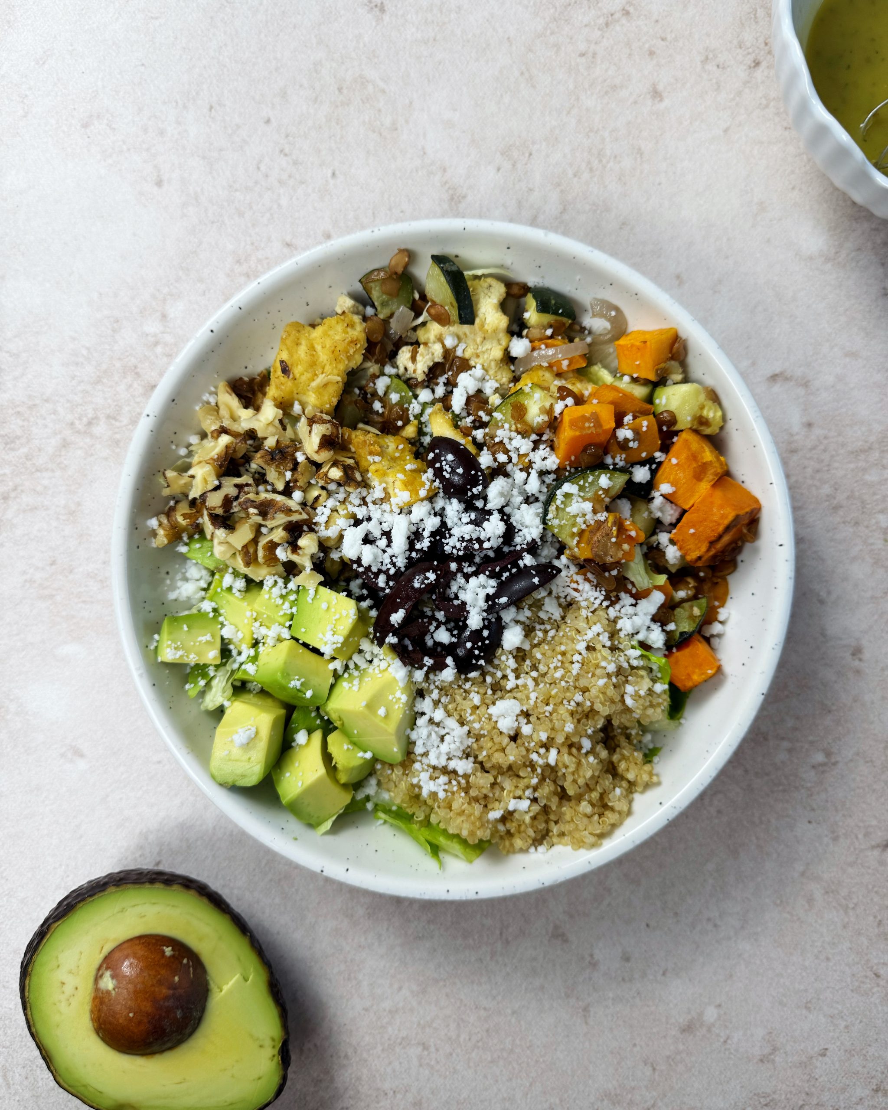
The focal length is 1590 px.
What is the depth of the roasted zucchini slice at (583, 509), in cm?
45.8
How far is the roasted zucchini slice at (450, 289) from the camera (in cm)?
47.1
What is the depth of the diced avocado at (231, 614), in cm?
47.6
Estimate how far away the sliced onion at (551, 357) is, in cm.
47.2
